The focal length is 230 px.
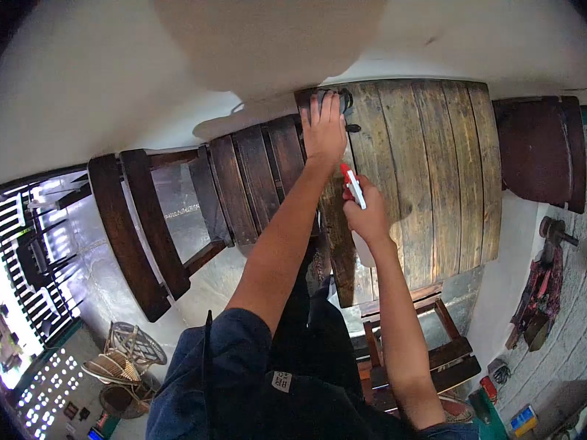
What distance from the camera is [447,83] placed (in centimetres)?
42.0

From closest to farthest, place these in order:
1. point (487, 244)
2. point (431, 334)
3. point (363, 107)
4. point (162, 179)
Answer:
point (363, 107)
point (487, 244)
point (162, 179)
point (431, 334)

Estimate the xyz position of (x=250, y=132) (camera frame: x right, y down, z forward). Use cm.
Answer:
(-16.1, -31.9, 77.0)

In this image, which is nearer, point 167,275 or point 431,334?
point 167,275

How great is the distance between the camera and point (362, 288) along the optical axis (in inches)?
23.52

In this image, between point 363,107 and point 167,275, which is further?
point 167,275

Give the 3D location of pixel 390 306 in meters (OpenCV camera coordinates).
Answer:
(0.147, 0.133, 0.303)

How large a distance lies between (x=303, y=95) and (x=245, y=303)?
1.467ft

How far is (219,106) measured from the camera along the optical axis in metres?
0.493

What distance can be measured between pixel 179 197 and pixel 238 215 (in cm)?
64.7

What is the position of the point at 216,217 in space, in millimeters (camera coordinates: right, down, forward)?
(-318, -13, 894)

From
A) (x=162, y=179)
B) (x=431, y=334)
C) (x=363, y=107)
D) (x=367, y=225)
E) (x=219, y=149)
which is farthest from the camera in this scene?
(x=431, y=334)

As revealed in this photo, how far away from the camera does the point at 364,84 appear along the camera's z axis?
1.468 ft

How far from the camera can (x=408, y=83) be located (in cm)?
43.4

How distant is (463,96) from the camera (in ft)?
1.390

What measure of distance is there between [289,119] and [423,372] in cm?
80.5

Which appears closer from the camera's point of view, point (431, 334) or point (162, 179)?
point (162, 179)

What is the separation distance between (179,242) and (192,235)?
0.120 m

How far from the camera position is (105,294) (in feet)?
5.514

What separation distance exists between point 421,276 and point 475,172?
0.357m

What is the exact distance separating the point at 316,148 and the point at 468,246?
22.21 inches

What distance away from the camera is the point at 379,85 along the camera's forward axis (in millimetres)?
441

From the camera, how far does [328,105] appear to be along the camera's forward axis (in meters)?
0.433
